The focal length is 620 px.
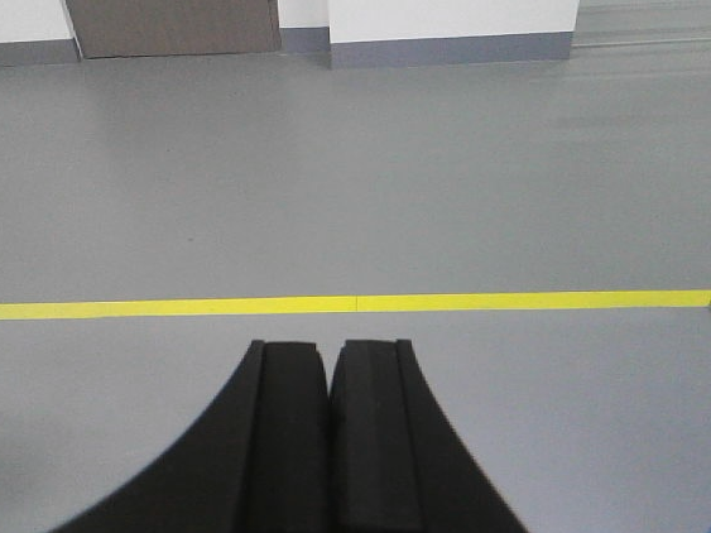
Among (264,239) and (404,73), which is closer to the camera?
(264,239)

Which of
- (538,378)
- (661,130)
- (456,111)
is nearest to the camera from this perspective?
(538,378)

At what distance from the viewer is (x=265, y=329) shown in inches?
54.14

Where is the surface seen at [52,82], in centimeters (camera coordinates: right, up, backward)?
(-132.2, 80.2, -264.9)

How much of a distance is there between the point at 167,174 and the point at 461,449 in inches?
77.92

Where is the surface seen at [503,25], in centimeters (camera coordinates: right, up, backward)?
(58.1, 94.8, -243.3)

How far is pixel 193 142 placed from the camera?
6.968 feet

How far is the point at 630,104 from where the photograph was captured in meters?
2.15

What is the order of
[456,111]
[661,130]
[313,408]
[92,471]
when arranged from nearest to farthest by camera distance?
[313,408] < [92,471] < [661,130] < [456,111]

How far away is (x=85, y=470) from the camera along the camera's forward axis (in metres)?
1.13

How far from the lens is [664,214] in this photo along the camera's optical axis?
1650 millimetres

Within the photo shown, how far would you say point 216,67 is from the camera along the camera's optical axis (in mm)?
2661

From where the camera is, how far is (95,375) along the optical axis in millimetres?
1305

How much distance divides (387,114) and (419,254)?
2.685 ft

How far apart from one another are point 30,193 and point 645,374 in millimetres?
1755

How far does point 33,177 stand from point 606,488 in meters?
1.84

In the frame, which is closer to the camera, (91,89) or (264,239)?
(264,239)

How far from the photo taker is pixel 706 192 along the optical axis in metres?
1.71

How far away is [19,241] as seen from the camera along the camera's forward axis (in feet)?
5.61

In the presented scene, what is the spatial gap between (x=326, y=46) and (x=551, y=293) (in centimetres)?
175.7

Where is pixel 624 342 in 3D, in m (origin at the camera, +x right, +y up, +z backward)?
(0.544, -0.153, -1.307)

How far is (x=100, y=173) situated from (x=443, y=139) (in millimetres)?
1123

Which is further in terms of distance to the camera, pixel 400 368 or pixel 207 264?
pixel 207 264
